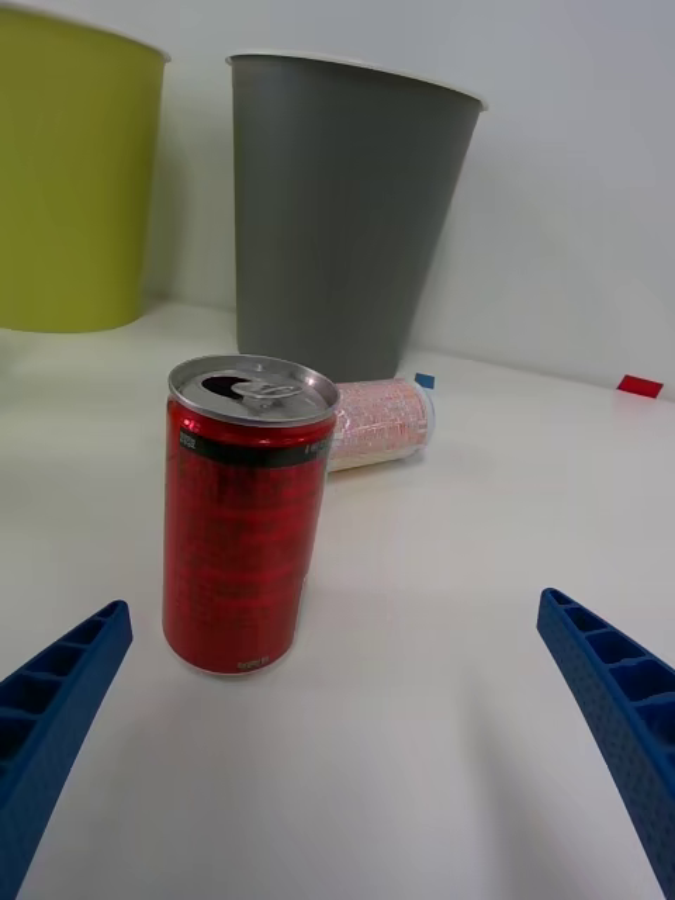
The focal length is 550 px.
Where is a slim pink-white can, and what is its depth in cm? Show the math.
Location: (377, 422)
Endpoints: (375, 382), (384, 463)
Size in pixels = √((384 − 375)² + (463 − 382)²) = 81 px
Actual size ≈ 5.0 cm
Depth = focal length × actual size ÷ size in pixels = 550 × 5.0 ÷ 81 = 34.0 cm
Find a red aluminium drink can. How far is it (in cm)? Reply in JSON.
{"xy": [246, 512], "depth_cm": 16.0}
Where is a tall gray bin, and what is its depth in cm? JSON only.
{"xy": [345, 210], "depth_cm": 40.1}
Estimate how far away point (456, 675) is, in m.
0.218
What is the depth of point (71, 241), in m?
0.449
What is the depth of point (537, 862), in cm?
16.1
